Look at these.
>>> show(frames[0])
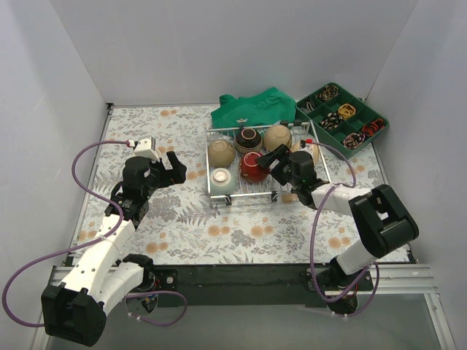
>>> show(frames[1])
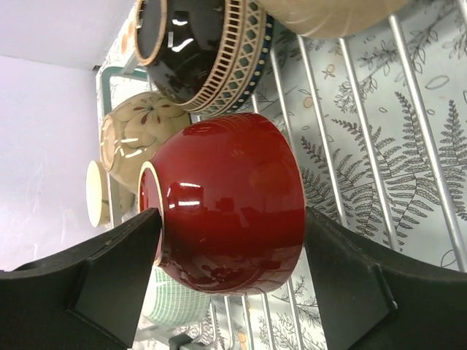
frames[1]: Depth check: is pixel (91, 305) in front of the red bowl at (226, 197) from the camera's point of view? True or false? True
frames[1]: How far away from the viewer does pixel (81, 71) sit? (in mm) Roughly 765 mm
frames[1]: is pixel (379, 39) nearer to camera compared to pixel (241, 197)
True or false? False
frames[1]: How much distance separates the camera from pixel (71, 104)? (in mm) Roughly 739 mm
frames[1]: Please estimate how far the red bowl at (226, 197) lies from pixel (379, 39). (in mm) Roughly 136 mm
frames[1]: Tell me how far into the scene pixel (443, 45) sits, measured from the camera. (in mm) Roughly 146 mm
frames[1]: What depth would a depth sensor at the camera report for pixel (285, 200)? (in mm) Roughly 136 mm
